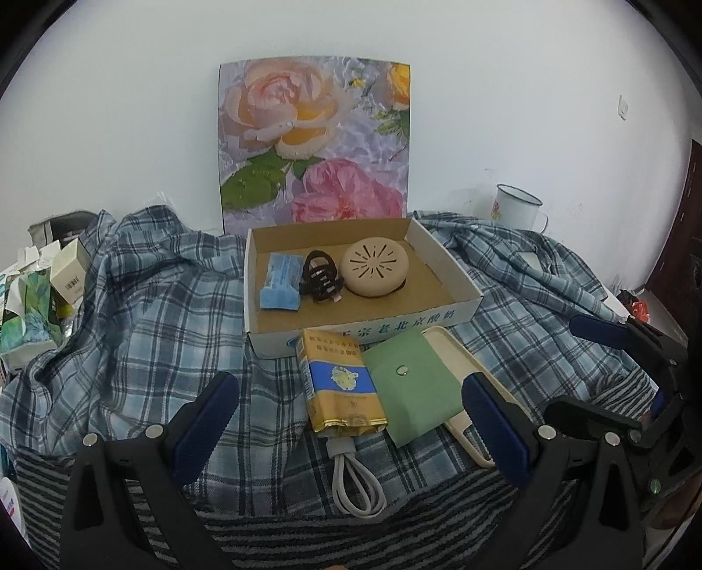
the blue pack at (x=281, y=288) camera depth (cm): 26.6
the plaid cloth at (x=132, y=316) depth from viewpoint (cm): 24.0
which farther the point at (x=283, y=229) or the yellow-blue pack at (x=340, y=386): point at (x=283, y=229)
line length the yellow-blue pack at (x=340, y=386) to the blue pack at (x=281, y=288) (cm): 12.6
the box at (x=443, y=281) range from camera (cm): 33.4
